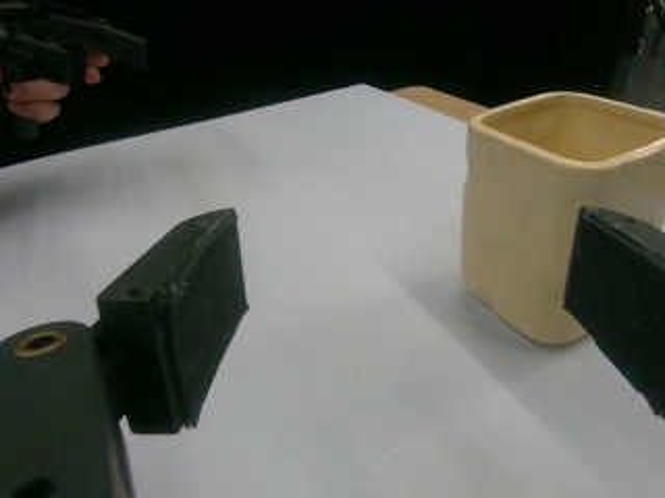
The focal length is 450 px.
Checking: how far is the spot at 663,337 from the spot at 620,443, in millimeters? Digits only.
159

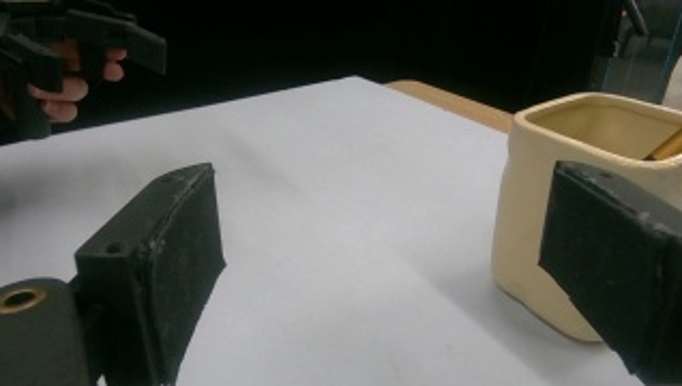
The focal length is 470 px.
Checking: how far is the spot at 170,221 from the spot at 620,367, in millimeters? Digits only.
242

